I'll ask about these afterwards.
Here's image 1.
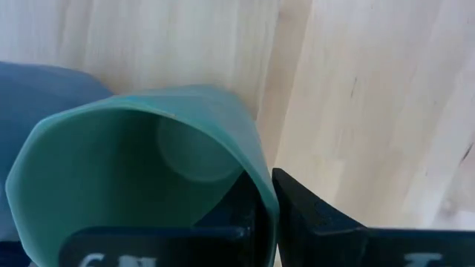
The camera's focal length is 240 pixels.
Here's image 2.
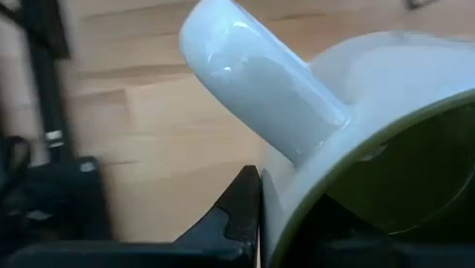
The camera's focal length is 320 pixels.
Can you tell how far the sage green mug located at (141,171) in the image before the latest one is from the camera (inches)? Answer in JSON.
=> {"answer_in": 5.7}
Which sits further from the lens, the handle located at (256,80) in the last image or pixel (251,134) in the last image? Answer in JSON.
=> {"answer": "pixel (251,134) in the last image"}
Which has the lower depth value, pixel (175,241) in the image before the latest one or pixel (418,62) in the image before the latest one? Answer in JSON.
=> {"answer": "pixel (175,241) in the image before the latest one"}
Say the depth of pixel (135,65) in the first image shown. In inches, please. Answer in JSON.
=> {"answer_in": 6.6}
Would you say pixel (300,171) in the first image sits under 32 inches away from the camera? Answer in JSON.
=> {"answer": true}
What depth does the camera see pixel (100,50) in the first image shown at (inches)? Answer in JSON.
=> {"answer_in": 6.6}
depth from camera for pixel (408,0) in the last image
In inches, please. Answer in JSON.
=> {"answer_in": 15.2}
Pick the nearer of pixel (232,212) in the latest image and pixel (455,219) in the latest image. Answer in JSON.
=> {"answer": "pixel (232,212) in the latest image"}
